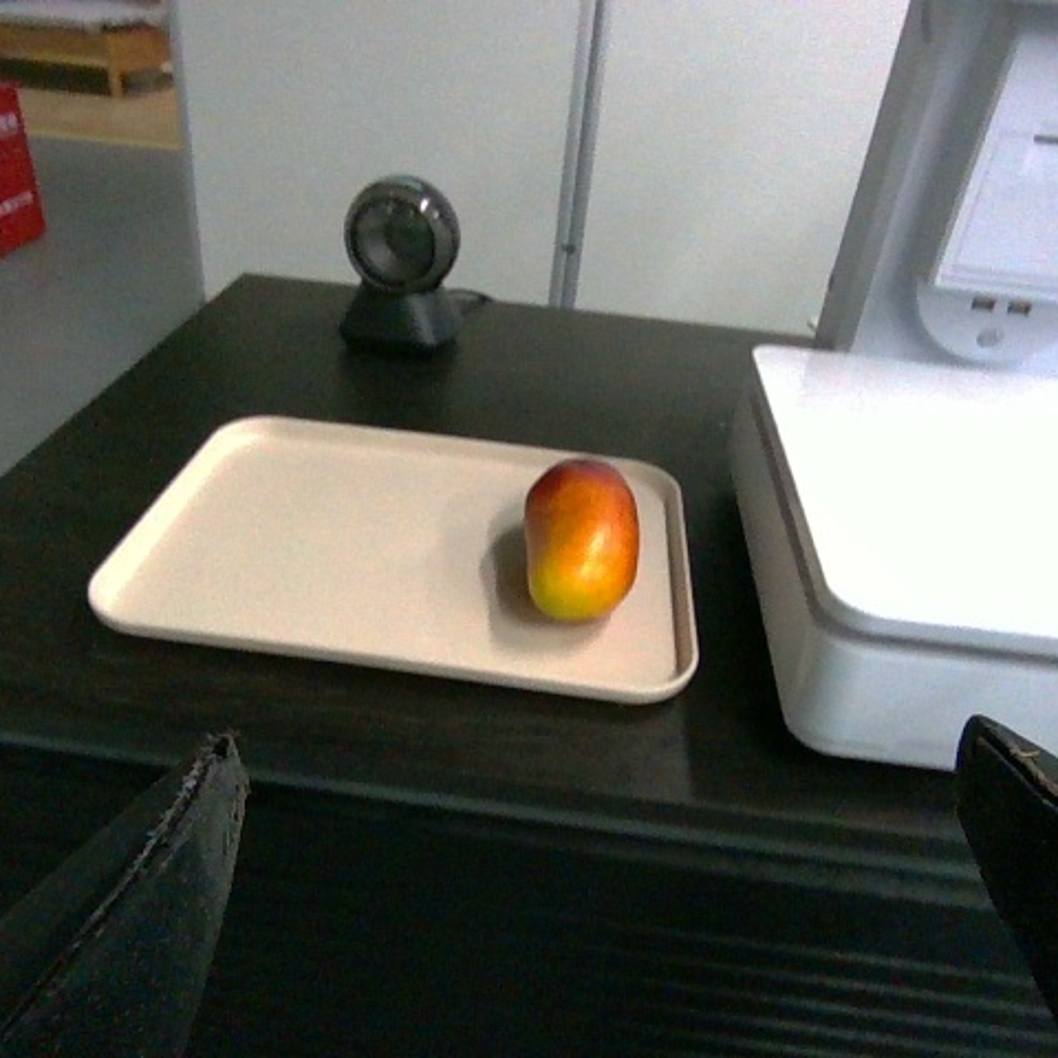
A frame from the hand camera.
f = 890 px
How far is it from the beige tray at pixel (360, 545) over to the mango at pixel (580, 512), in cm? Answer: 13.3 cm
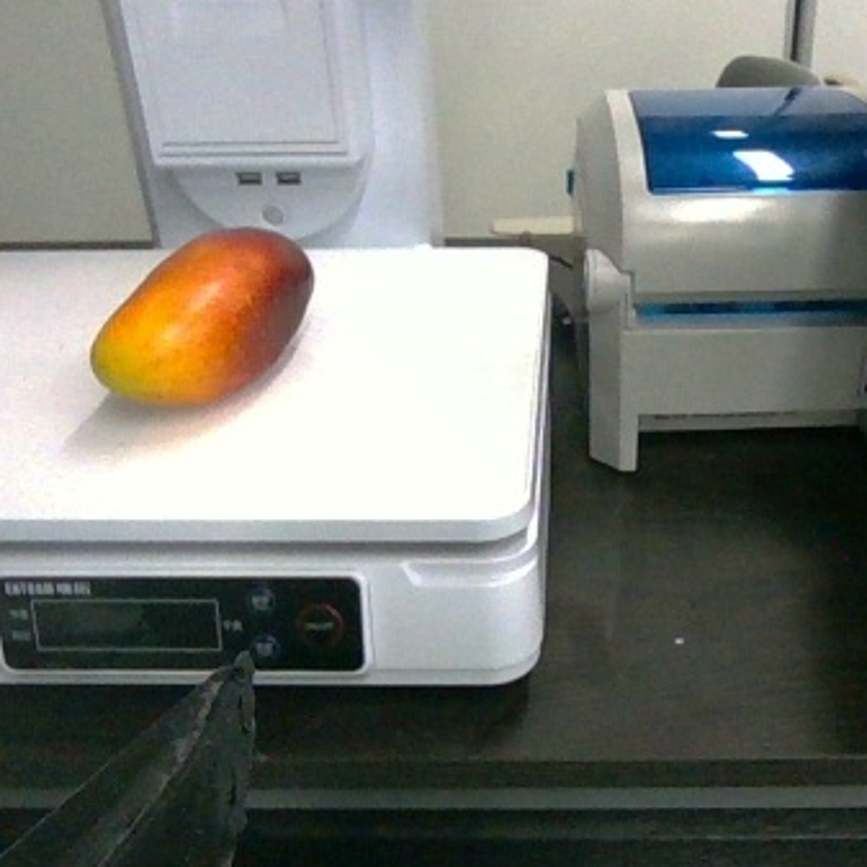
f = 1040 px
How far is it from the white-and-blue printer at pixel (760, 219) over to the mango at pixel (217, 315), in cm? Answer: 24.9 cm
